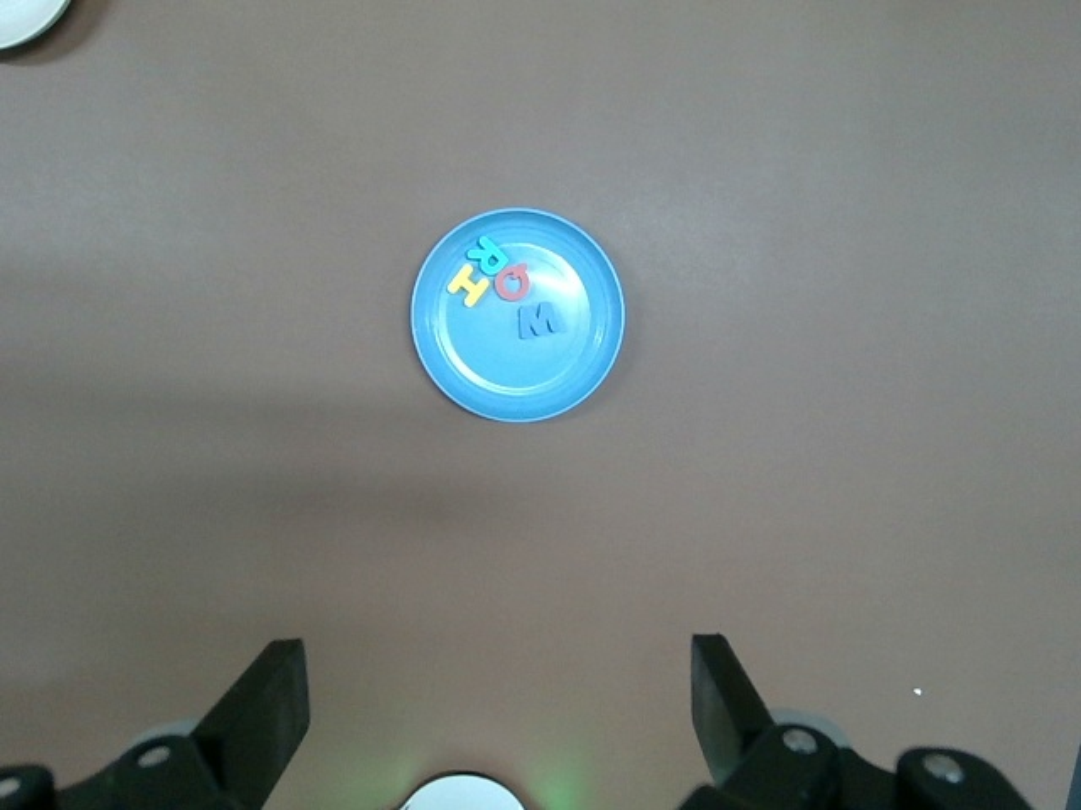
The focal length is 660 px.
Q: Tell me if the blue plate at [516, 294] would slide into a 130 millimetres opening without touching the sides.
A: nope
